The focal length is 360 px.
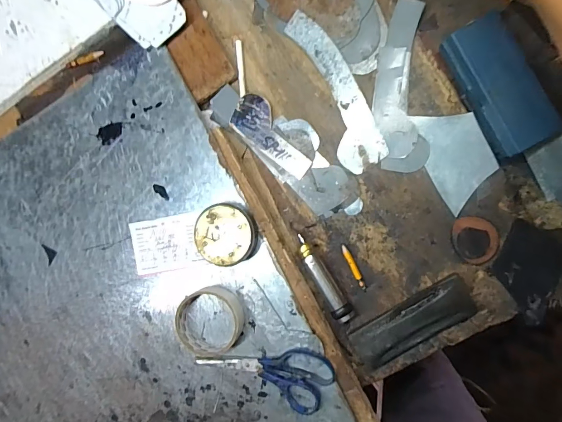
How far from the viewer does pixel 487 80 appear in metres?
0.399

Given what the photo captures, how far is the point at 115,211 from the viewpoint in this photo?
50.8 centimetres

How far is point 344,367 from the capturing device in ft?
1.459

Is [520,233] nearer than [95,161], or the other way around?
[520,233]

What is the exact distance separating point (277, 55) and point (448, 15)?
21.6 cm

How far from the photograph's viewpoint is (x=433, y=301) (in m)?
0.439

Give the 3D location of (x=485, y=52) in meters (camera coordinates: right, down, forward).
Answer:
(0.226, -0.175, 0.398)

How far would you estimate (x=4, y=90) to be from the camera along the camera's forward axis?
513 millimetres

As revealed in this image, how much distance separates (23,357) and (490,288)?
0.659m

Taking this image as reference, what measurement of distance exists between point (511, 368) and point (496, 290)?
1051 mm

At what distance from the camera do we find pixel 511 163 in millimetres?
441

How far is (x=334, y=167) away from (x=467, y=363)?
1.147m

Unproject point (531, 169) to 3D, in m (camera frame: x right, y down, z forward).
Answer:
(0.307, -0.051, 0.439)

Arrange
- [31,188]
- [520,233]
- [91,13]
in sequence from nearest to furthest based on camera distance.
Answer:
[520,233], [91,13], [31,188]

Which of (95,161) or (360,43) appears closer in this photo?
(360,43)

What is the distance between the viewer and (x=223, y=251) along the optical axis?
0.450m

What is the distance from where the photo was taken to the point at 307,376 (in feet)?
1.462

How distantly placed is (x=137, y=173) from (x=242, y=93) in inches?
7.04

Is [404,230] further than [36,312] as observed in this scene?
No

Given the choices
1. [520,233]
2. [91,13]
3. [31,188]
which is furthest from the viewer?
[31,188]

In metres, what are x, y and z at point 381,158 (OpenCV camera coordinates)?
(0.125, -0.066, 0.451)

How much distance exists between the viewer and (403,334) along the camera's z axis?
445mm

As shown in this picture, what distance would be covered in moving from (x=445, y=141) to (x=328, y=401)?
347 millimetres
